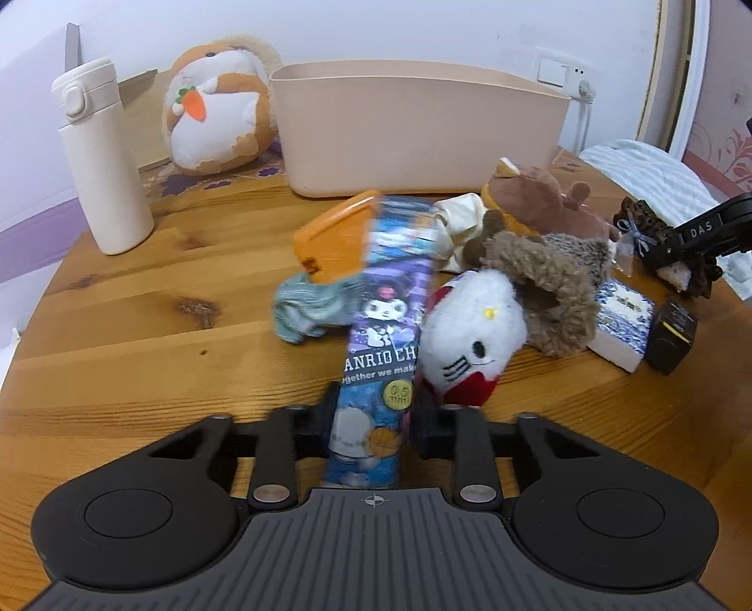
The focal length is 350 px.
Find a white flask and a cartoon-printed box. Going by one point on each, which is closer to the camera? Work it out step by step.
White flask: at (113, 204), depth ≈ 23.4 cm
Cartoon-printed box: at (385, 333), depth ≈ 10.9 cm
Depths: 10.9 < 23.4
Closer: cartoon-printed box
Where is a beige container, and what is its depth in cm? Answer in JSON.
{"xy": [390, 126], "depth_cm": 26.3}
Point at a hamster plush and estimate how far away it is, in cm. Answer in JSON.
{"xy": [217, 113], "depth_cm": 30.7}
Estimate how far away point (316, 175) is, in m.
0.295
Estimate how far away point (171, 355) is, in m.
0.186
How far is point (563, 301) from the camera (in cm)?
15.8
